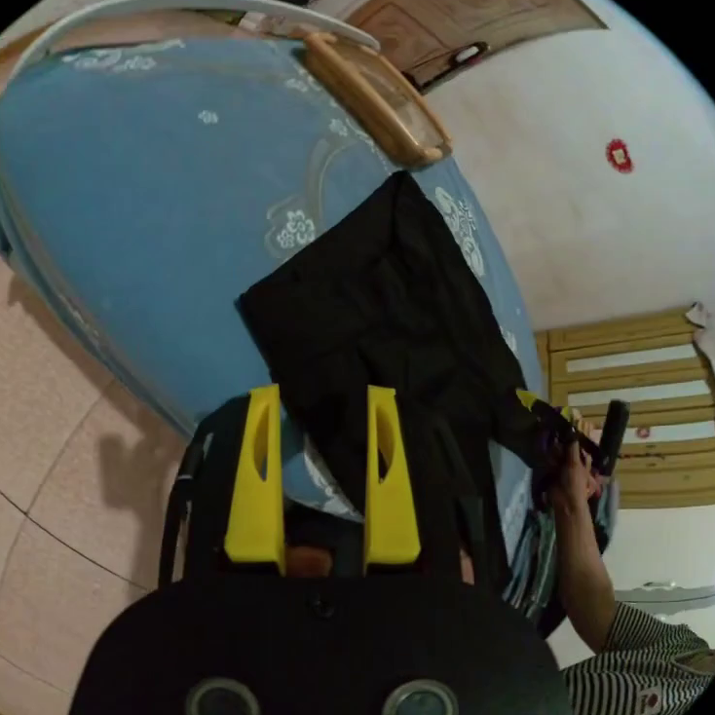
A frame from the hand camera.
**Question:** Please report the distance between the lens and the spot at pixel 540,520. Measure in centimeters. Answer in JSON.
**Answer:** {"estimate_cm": 102.9}

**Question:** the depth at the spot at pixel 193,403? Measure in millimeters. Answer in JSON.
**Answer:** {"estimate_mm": 257}

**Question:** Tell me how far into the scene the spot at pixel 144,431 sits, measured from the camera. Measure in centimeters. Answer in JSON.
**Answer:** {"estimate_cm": 73.2}

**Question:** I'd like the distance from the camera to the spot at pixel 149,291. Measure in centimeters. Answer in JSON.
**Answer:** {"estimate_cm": 22.2}

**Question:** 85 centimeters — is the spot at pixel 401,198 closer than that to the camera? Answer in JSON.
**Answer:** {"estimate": true}

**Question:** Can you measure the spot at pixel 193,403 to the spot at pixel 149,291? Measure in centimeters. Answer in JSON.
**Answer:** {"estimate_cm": 12.7}

